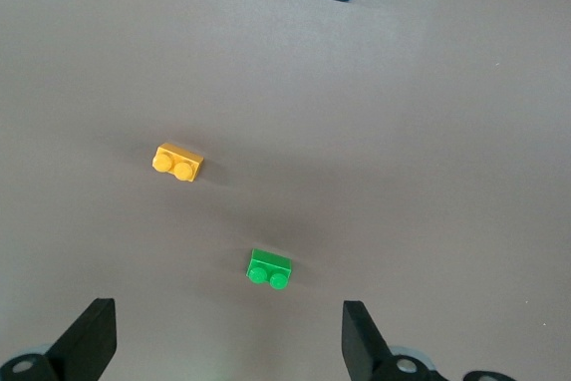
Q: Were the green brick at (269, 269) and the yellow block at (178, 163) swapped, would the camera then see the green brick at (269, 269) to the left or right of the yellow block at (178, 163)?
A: left
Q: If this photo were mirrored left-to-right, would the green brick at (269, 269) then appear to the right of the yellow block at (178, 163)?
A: no
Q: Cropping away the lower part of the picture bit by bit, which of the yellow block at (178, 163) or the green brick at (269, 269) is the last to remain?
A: the yellow block
